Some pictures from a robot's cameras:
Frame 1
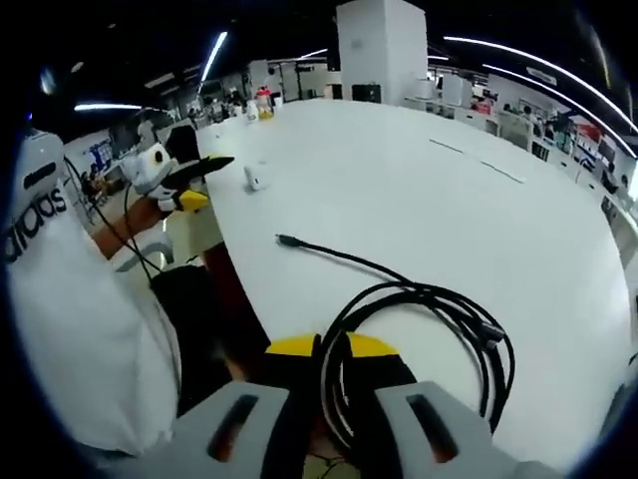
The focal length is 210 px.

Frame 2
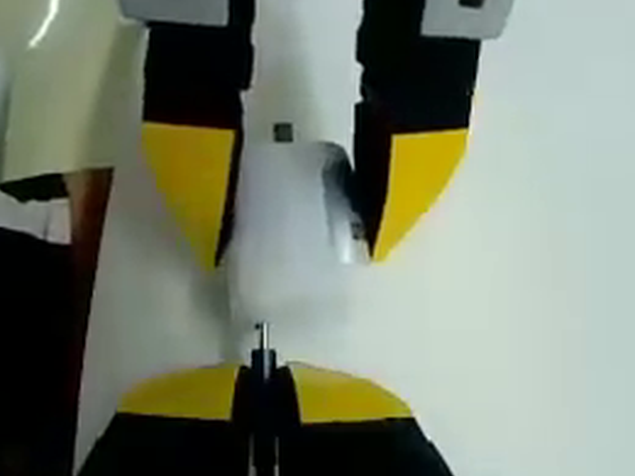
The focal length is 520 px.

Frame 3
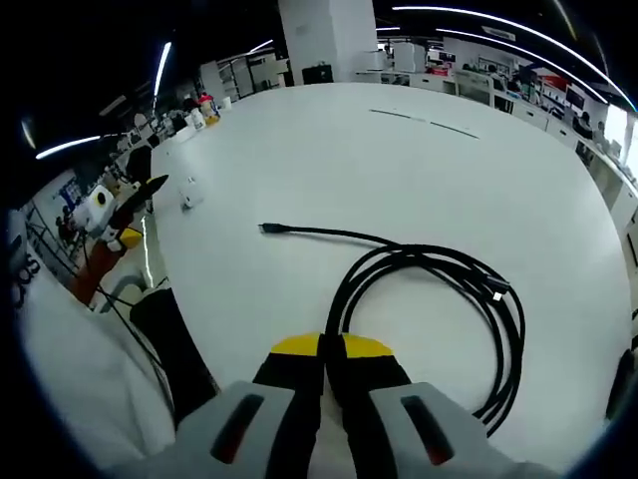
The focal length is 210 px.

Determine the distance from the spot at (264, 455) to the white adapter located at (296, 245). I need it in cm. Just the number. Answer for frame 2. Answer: 5.3
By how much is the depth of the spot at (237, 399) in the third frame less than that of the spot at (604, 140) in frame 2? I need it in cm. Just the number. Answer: 15.5
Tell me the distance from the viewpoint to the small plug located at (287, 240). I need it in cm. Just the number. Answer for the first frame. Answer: 22.5
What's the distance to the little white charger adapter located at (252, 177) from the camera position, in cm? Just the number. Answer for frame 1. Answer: 31.2
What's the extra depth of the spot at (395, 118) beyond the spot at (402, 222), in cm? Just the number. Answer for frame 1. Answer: 53.6
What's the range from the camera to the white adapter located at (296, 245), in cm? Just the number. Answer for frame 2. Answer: 13.1
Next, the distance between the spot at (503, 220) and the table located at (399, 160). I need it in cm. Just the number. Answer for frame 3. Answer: 17.4
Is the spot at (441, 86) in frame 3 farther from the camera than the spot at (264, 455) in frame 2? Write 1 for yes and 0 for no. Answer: 1
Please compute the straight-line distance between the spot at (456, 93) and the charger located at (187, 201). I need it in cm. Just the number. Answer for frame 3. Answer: 236.5
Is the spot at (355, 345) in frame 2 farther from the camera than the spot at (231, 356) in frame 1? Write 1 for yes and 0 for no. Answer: 0
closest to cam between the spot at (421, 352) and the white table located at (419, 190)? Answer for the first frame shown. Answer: spot at (421, 352)
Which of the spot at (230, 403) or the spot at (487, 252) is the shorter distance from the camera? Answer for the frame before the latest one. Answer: spot at (230, 403)
